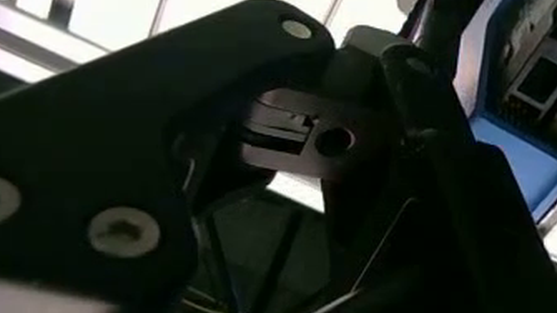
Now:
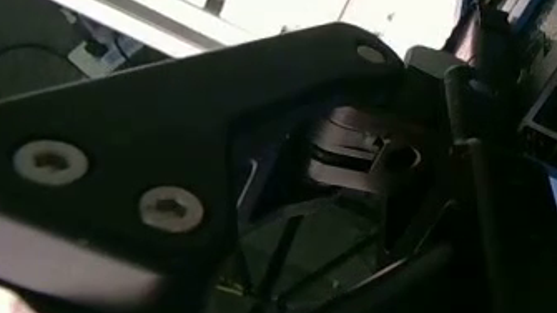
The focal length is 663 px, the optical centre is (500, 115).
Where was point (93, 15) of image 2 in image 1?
[8, 69]
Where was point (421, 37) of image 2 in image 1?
hidden
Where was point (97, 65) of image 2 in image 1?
hidden
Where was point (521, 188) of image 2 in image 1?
on the gripper
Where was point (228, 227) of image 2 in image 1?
on the gripper
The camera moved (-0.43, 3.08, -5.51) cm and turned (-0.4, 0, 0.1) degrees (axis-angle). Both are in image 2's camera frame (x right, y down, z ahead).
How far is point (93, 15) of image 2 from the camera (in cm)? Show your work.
In image 1: (8, 69)
Lens distortion: too large to triangulate
Depth ≈ 34.8 cm
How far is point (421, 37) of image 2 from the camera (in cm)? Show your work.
In image 1: hidden, so can't triangulate
Depth ≈ 35.4 cm
